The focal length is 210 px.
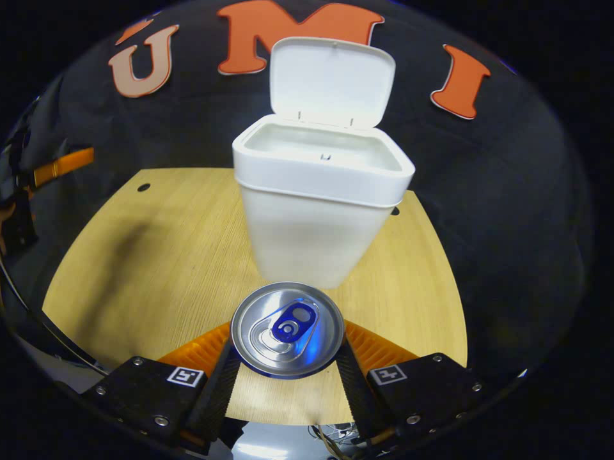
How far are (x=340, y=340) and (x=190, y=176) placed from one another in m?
0.64

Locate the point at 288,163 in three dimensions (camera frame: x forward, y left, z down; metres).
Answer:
(0.168, 0.015, -0.064)

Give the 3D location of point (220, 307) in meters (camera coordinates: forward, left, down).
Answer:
(0.317, 0.151, 0.157)

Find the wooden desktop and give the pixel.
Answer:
(160, 255)

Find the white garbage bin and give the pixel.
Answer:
(314, 211)

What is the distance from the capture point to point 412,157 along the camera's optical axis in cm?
49.0

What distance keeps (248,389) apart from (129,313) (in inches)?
11.25

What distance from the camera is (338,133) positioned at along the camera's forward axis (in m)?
0.29

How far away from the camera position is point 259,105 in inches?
14.91

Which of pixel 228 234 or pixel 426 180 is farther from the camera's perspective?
pixel 426 180

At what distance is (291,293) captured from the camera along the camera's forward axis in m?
0.12

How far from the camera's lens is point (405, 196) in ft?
2.02

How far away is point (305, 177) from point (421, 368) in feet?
0.58

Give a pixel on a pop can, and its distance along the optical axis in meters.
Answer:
[286, 329], 0.104 meters

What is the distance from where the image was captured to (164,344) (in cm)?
24.3

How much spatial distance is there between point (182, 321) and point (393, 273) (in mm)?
440

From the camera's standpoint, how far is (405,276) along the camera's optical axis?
418 mm

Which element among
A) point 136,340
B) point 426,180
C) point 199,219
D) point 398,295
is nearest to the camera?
point 136,340

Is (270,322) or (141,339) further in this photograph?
(141,339)

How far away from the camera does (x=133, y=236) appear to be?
381mm
